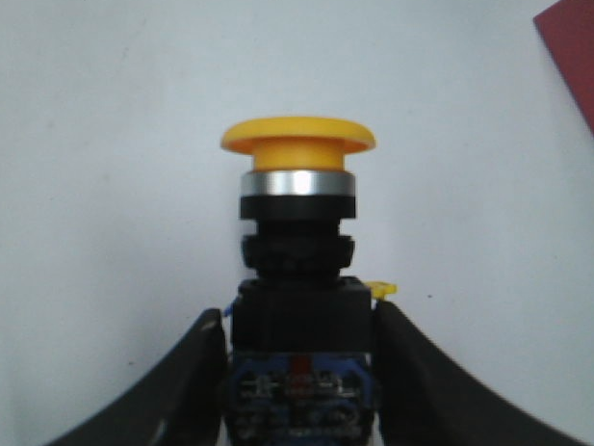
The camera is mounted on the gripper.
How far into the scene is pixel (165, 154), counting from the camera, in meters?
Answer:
0.182
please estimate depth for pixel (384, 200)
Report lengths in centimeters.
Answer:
19.9
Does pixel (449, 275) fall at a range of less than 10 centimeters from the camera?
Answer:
no
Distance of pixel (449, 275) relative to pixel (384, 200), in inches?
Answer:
1.7
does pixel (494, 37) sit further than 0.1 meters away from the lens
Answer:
yes
